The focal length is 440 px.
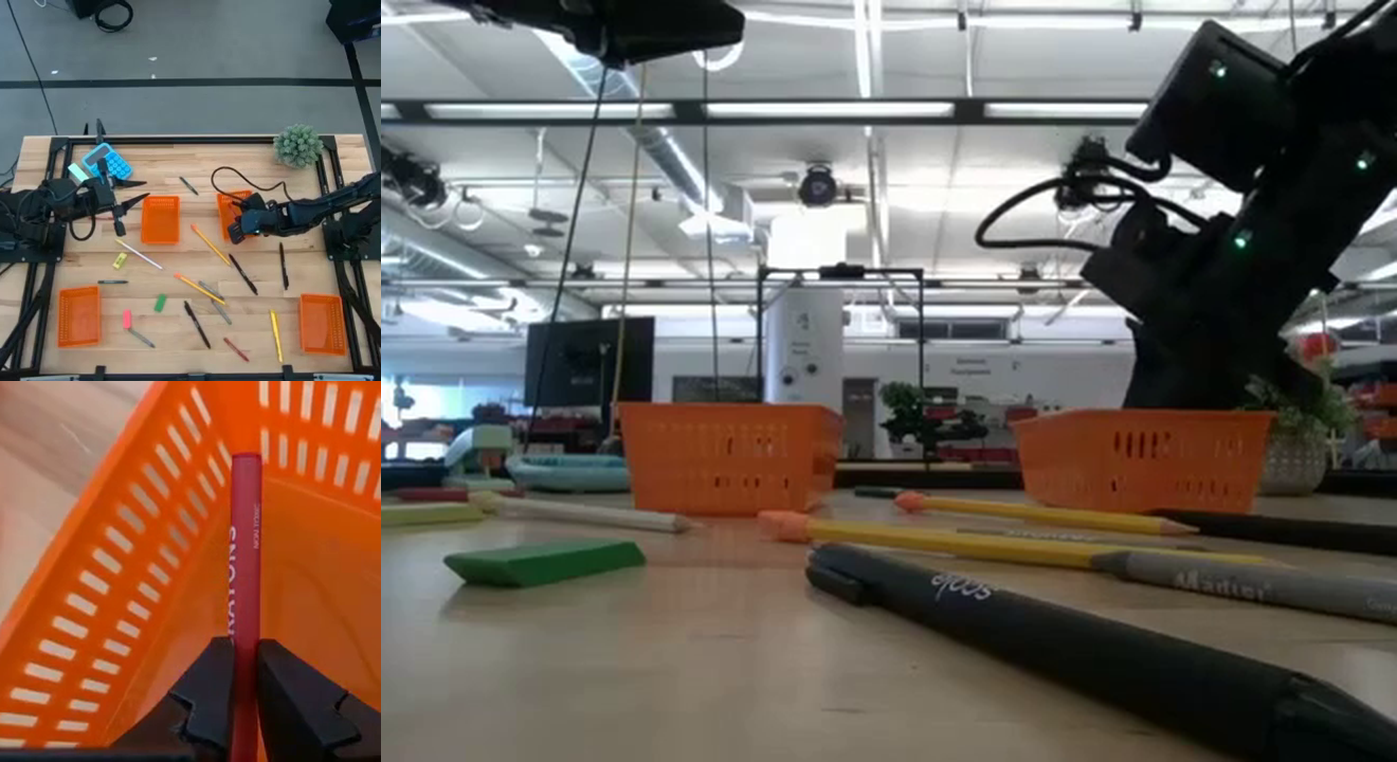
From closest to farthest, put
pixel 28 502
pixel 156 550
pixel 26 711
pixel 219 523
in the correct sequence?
pixel 26 711 < pixel 156 550 < pixel 219 523 < pixel 28 502

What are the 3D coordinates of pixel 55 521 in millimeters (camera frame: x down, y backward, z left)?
(-21, -186, 57)

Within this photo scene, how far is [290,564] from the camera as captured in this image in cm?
15.3

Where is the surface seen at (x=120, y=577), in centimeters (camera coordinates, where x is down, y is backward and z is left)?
(0.2, -13.3, 2.1)

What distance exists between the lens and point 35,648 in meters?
0.114

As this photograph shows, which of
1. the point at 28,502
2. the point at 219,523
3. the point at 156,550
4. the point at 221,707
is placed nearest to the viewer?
the point at 221,707

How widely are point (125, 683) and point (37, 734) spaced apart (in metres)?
0.034

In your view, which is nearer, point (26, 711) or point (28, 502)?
point (26, 711)

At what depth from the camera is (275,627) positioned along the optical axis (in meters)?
0.147

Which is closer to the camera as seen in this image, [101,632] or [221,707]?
[221,707]

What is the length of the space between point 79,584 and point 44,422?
121 mm

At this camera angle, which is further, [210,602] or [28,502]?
[28,502]

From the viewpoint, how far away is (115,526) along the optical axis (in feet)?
0.406

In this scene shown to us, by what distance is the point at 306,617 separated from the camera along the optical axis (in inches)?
5.73

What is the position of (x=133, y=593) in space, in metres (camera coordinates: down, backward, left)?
(0.007, -0.139, 0.018)

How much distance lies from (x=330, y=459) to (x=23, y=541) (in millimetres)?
127

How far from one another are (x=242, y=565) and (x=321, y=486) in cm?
6.2

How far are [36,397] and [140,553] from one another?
0.126m

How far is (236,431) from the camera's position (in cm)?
14.9

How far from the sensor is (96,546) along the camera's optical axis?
0.394 feet

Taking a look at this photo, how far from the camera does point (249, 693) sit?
0.102 metres

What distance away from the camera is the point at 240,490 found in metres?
0.111

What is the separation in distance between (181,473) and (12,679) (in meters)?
0.077
